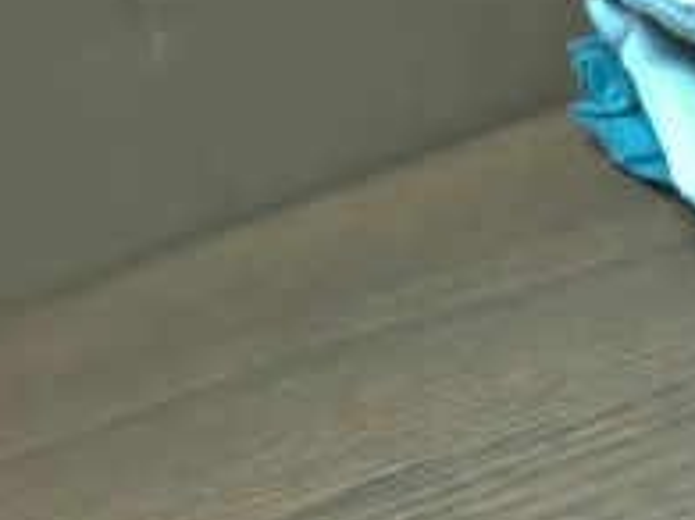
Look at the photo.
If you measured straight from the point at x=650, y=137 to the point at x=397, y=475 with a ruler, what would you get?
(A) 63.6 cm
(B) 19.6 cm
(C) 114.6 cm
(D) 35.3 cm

B

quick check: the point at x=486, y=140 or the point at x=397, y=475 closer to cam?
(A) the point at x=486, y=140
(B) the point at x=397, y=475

B

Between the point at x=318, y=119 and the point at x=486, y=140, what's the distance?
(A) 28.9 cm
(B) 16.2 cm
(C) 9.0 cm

C

